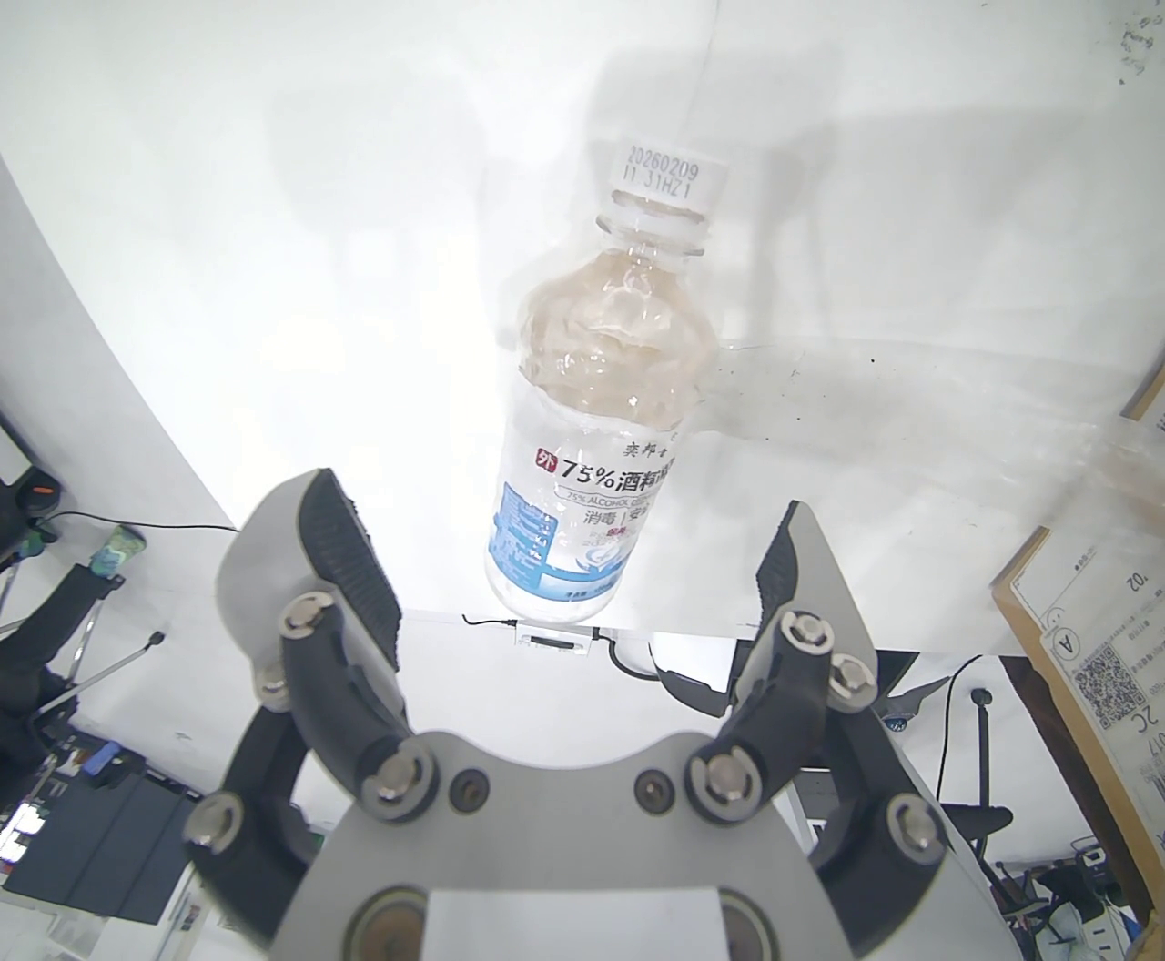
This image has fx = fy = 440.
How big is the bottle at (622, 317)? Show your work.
True span ≈ 16.5 cm
Edges: (575, 622), (649, 145)
Apparent span = √((649 − 575)² + (622 − 145)²) = 483 px
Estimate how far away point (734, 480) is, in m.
0.210
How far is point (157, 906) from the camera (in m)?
2.842
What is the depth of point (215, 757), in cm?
294.5
